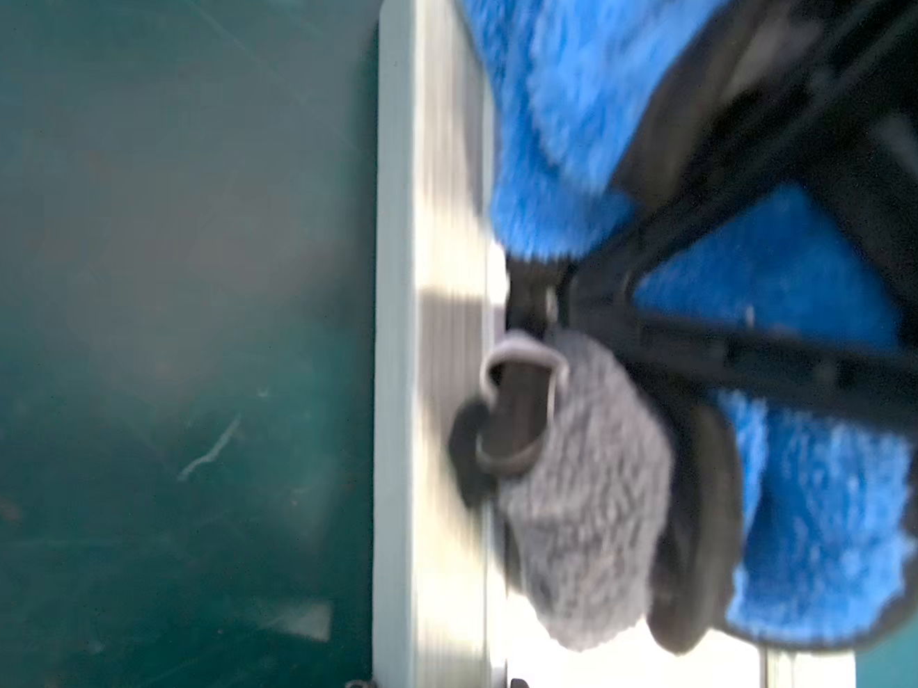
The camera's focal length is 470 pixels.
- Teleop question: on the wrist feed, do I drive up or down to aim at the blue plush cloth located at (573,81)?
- Up.
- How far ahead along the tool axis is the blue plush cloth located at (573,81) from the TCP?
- Around 0.6 inches to go.
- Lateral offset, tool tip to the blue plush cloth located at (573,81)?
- For the blue plush cloth located at (573,81): 0.7 inches right.
